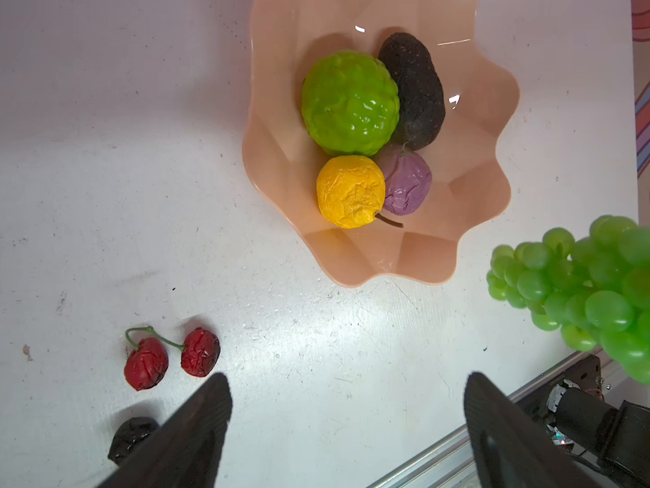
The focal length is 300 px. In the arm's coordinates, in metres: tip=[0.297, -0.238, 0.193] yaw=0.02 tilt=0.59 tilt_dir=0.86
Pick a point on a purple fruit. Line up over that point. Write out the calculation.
Purple fruit: pixel (405, 169)
Spot straight below the gripper: (255, 278)
Gap right in the picture ≈ 0.109 m
Gap up in the picture ≈ 0.086 m
Picture right, in the arm's axes = (cos(yaw), sin(yaw)) = (cos(0.02), sin(0.02)) = (1.000, 0.020)
Picture up, in the arm's axes = (-sin(yaw), cos(yaw)) = (-0.020, 1.000)
Move = gap right × picture right + gap up × picture up = 0.109 × (1.000, 0.020) + 0.086 × (-0.020, 1.000) = (0.107, 0.088) m
New position = tip + move = (0.297, -0.238) + (0.107, 0.088) = (0.404, -0.150) m
Distance to move = √(0.107² + 0.088²) = 0.139 m
Lined up already (within 0.02 m)? 0.139 ≥ 0.02, so no
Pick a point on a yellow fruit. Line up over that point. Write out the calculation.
Yellow fruit: pixel (351, 184)
Spot straight below the gripper: (255, 278)
Gap right in the picture ≈ 0.056 m
Gap up in the picture ≈ 0.072 m
Picture right, in the arm's axes = (cos(yaw), sin(yaw)) = (cos(0.02), sin(0.02)) = (1.000, 0.020)
Picture up, in the arm's axes = (-sin(yaw), cos(yaw)) = (-0.020, 1.000)
Move = gap right × picture right + gap up × picture up = 0.056 × (1.000, 0.020) + 0.072 × (-0.020, 1.000) = (0.055, 0.073) m
New position = tip + move = (0.297, -0.238) + (0.055, 0.073) = (0.352, -0.165) m
Distance to move = √(0.055² + 0.073²) = 0.091 m
Lined up already (within 0.02 m)? 0.091 ≥ 0.02, so no
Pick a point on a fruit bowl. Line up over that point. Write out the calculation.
Fruit bowl: pixel (360, 1)
Spot straight below the gripper: (255, 278)
Gap right in the picture ≈ 0.077 m
Gap up in the picture ≈ 0.211 m
Picture right, in the arm's axes = (cos(yaw), sin(yaw)) = (cos(0.02), sin(0.02)) = (1.000, 0.020)
Picture up, in the arm's axes = (-sin(yaw), cos(yaw)) = (-0.020, 1.000)
Move = gap right × picture right + gap up × picture up = 0.077 × (1.000, 0.020) + 0.211 × (-0.020, 1.000) = (0.073, 0.213) m
New position = tip + move = (0.297, -0.238) + (0.073, 0.213) = (0.370, -0.025) m
Distance to move = √(0.073² + 0.213²) = 0.225 m
Lined up already (within 0.02 m)? 0.225 ≥ 0.02, so no
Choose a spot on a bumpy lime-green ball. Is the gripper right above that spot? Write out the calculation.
Bumpy lime-green ball: pixel (348, 85)
Spot straight below the gripper: (255, 278)
Gap right in the picture ≈ 0.053 m
Gap up in the picture ≈ 0.135 m
Picture right, in the arm's axes = (cos(yaw), sin(yaw)) = (cos(0.02), sin(0.02)) = (1.000, 0.020)
Picture up, in the arm's axes = (-sin(yaw), cos(yaw)) = (-0.020, 1.000)
Move = gap right × picture right + gap up × picture up = 0.053 × (1.000, 0.020) + 0.135 × (-0.020, 1.000) = (0.050, 0.136) m
New position = tip + move = (0.297, -0.238) + (0.050, 0.136) = (0.347, -0.102) m
Distance to move = √(0.050² + 0.136²) = 0.145 m
Lined up (within 0.02 m)? 0.145 ≥ 0.02, so no
